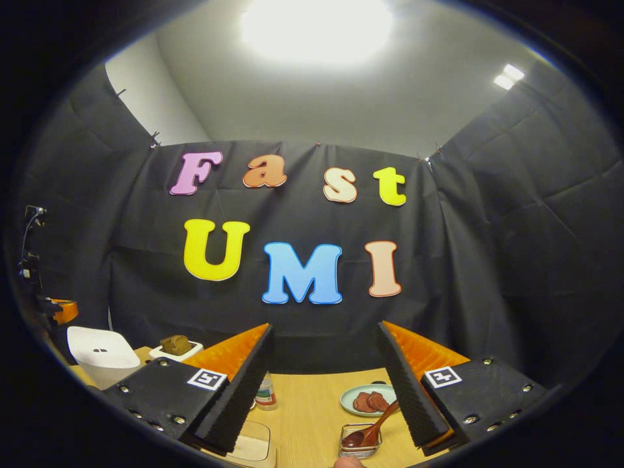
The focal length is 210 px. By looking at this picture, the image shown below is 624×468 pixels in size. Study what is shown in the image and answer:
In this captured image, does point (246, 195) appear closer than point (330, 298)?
No

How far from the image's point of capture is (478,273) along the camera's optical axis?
0.70 meters

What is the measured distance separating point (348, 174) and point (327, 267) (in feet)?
2.02

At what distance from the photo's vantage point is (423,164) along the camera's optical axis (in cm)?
125.6

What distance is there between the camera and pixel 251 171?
41.98 inches

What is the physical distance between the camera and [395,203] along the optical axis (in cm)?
110.5

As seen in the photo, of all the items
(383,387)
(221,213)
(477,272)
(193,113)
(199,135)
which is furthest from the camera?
(199,135)

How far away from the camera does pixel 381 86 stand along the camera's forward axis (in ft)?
5.11

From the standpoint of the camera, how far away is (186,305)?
2.626 feet

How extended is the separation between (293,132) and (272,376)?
2875mm

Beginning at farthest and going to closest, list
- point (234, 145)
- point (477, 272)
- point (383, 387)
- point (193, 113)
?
point (193, 113)
point (234, 145)
point (477, 272)
point (383, 387)

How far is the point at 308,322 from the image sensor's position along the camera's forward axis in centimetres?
82.9

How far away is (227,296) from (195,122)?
2.69 metres

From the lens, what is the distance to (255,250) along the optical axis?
931 millimetres

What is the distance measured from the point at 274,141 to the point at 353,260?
3.028ft

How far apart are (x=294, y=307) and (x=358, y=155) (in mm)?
1080

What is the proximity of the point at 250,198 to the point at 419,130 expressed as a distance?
235.9 centimetres

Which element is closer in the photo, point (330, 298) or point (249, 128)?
point (330, 298)

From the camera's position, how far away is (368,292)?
2.937ft

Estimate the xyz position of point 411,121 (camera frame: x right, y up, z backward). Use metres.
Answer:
(1.171, 1.554, -1.985)

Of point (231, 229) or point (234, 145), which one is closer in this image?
point (231, 229)

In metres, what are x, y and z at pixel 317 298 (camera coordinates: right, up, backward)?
(0.022, -0.314, -0.871)

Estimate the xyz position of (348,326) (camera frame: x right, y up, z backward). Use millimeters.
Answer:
(154, -460, -828)
